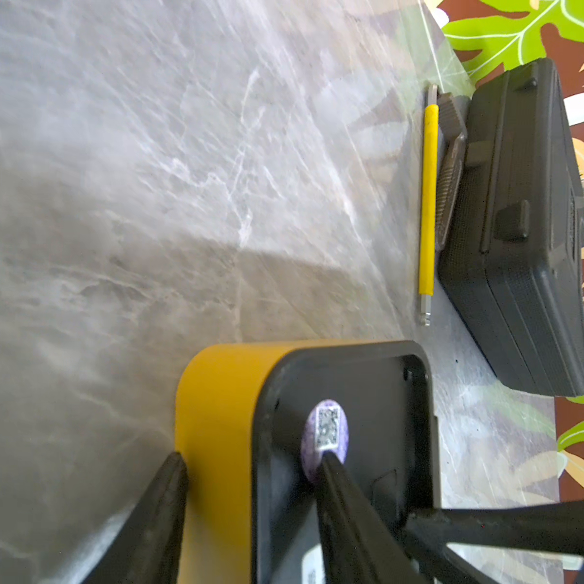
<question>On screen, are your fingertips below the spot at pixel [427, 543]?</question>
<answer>no</answer>
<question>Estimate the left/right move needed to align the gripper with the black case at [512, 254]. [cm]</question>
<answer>17.2 cm to the right</answer>
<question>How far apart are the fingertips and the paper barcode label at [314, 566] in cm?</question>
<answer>2.9 cm</answer>
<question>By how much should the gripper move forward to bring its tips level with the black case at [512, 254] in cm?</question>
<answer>13.8 cm</answer>
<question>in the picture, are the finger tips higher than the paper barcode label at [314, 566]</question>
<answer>yes</answer>
